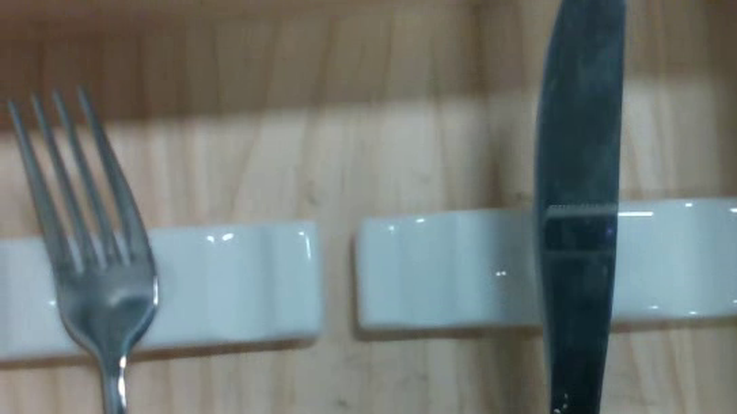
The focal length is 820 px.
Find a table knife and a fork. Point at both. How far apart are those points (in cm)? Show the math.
Table knife: pixel (580, 198), depth ~ 16.8 cm
Fork: pixel (101, 307), depth ~ 21.8 cm
Offset across the image ~ 12.0 cm
Depth offset = 21.8 - 16.8 = 5.0 cm
Total distance = sqrt(offset across the image**2 + depth offset**2) = sqrt(12.0**2 + 5.0**2) = 13.0 cm
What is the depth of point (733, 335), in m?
0.227
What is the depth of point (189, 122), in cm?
22.8
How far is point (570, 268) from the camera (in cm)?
17.1
